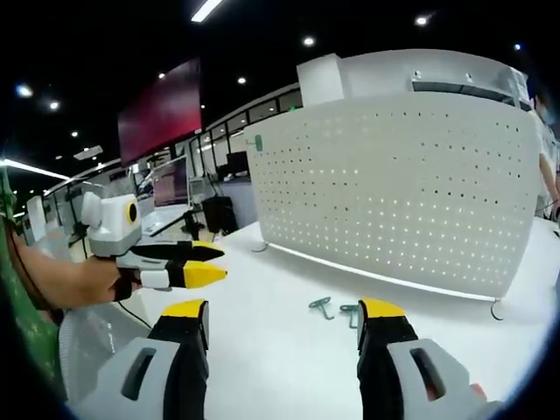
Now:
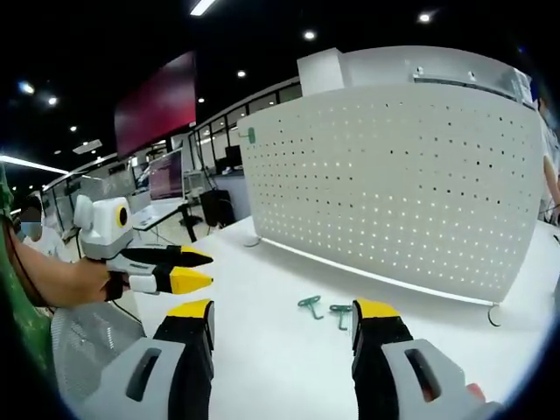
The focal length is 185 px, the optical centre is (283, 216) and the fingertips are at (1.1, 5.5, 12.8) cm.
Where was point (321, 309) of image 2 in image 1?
[332, 309]
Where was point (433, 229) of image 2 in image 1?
[435, 230]
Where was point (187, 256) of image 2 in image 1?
[199, 251]
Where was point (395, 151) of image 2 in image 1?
[397, 158]
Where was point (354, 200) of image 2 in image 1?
[361, 205]
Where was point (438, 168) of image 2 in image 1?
[439, 172]
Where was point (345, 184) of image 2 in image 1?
[351, 189]
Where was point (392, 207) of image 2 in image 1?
[396, 211]
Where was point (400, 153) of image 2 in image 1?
[402, 159]
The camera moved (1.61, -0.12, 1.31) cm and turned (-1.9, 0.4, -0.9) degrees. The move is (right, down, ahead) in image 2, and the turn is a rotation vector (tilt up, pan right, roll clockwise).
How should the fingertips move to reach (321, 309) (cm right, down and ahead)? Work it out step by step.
Same point in image 1: (332, 309)
Lens distortion: too large to triangulate
Estimated depth ≈ 29.8 cm
Right of the camera ≈ 6.9 cm
Down from the camera ≈ 16.8 cm
Offset = (right, down, depth) − fingertips = (6.9, 16.8, 29.8) − (1.1, 5.5, 12.8) = (5.8, 11.3, 17.0) cm
Would the fingertips close on that exact spot? no
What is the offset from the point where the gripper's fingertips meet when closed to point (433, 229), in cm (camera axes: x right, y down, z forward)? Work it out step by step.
Same point in image 1: (435, 230)
Lens distortion: too large to triangulate
Estimated depth ≈ 23.3 cm
Right of the camera ≈ 25.1 cm
Down from the camera ≈ 2.3 cm
Offset = (right, down, depth) − fingertips = (25.1, 2.3, 23.3) − (1.1, 5.5, 12.8) = (24.0, -3.2, 10.5) cm
Would the fingertips close on that exact spot? no
